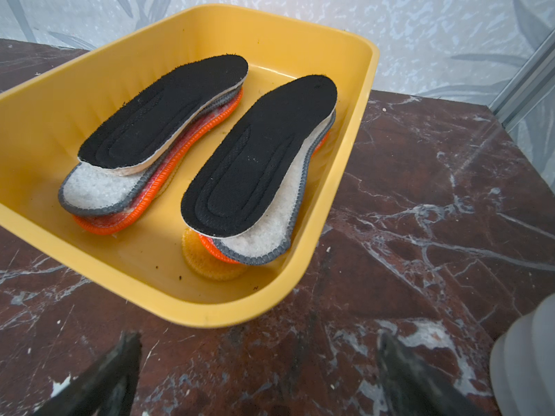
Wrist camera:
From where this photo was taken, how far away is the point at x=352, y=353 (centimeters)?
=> 15.9 centimeters.
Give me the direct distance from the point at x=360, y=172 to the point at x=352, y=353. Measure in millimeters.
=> 169 millimeters.
